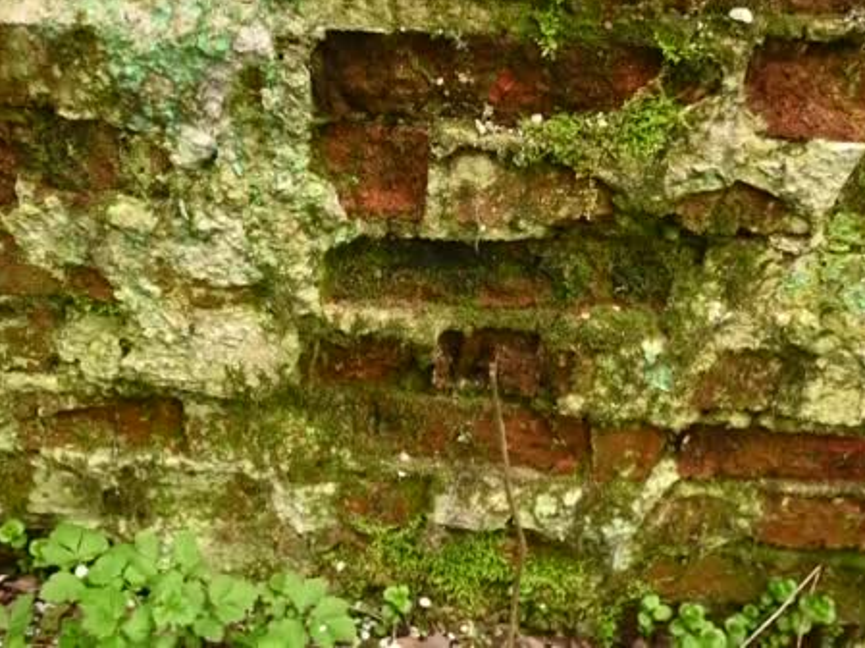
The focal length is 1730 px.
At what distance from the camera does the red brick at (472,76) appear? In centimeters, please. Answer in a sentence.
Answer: From the viewpoint of this photo, the red brick at (472,76) is 112.2cm away.
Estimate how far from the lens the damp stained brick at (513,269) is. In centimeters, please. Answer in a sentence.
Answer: The distance from the camera to the damp stained brick at (513,269) is 120.5cm.
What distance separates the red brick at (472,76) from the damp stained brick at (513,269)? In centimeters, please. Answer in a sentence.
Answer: The red brick at (472,76) and the damp stained brick at (513,269) sit about 15.1cm from each other.
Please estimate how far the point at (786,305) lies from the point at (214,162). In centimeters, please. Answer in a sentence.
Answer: Measured in 3D, the distance from the point at (786,305) to the point at (214,162) is 40.2cm.
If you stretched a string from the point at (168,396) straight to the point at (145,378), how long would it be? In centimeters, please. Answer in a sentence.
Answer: Taking depth into account, the point at (168,396) and the point at (145,378) are 2.7cm apart.
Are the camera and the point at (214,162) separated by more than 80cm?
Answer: yes
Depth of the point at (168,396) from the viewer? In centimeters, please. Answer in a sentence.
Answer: The point at (168,396) lies at roughly 125.1cm from the camera.
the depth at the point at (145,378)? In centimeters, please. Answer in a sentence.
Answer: The distance between the lens and the point at (145,378) is 123.1cm.
